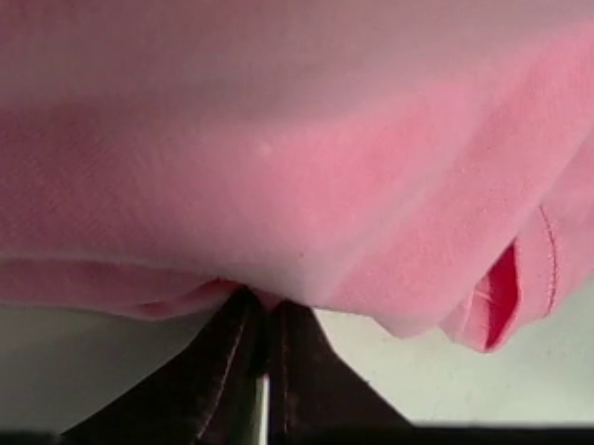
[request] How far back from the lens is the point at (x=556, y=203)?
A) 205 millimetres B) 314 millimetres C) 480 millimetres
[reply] A
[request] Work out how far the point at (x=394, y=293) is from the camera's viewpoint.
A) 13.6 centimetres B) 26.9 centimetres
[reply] A
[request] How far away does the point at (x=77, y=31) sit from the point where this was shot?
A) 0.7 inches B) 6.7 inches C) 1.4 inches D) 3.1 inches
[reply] D
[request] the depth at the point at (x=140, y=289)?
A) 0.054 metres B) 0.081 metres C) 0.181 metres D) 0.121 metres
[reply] D
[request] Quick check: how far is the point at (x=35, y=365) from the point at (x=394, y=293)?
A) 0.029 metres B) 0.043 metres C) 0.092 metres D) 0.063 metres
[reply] D
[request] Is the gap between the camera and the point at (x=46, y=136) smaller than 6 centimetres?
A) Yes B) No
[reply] B
